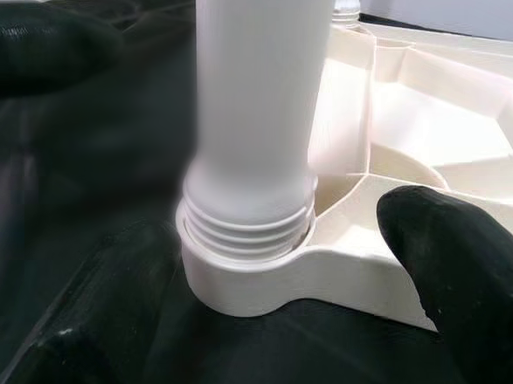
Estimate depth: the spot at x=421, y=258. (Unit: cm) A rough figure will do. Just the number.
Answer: 8
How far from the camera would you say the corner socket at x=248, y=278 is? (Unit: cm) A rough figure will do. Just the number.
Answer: 12
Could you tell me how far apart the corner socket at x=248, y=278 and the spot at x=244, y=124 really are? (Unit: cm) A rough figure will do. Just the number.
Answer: 5
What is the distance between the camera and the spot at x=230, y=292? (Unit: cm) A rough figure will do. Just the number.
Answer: 12
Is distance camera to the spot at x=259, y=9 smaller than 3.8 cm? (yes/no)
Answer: no
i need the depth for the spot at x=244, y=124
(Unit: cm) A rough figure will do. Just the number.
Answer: 9
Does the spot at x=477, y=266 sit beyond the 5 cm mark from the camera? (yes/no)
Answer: yes
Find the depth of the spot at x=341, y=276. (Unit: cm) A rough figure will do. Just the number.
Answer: 13
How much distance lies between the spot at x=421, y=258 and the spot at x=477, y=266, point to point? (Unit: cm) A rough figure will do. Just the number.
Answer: 2
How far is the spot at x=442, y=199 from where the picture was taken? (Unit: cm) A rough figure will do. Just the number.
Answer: 8
